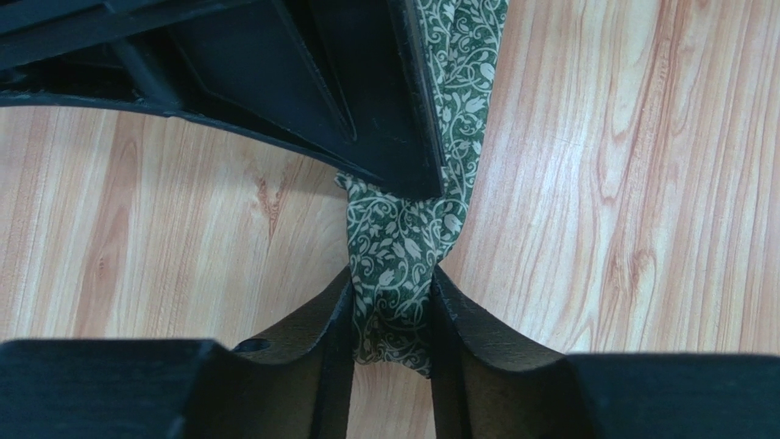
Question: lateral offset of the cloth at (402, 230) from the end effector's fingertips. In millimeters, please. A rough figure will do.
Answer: right by 3 mm

